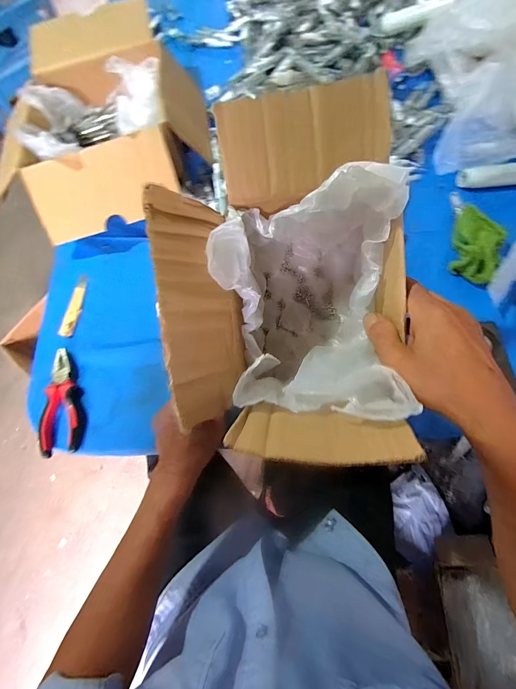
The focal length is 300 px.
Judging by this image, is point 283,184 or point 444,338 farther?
point 283,184

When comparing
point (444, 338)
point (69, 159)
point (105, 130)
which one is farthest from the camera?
point (105, 130)

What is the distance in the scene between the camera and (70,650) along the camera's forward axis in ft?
0.98

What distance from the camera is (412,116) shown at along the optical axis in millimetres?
582

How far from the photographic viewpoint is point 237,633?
33.2 centimetres

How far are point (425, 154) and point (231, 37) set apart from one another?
55.6 centimetres

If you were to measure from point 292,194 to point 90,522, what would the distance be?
1.17m

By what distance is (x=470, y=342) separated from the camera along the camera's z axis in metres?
0.23

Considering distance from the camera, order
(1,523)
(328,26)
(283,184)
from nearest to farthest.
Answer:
(283,184) → (328,26) → (1,523)

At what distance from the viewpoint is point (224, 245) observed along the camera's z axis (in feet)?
0.86

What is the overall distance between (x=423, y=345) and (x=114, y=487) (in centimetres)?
114.3

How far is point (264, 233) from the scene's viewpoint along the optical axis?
296 mm

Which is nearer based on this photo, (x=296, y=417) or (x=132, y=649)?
(x=296, y=417)

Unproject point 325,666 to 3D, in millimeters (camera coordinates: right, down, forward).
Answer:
(64, 309, 289)

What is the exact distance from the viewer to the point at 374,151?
10.04 inches

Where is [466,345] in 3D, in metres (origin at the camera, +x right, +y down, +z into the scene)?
(0.161, 0.001, 0.232)

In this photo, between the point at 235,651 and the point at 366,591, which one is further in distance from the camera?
the point at 366,591

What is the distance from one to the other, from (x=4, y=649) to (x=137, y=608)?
3.315 ft

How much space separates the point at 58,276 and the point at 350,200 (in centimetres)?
49.3

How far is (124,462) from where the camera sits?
1074mm

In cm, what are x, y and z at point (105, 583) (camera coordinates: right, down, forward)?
(-17.1, 26.8, 33.9)

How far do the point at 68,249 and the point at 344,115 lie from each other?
48.5 centimetres

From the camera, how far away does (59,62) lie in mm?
594
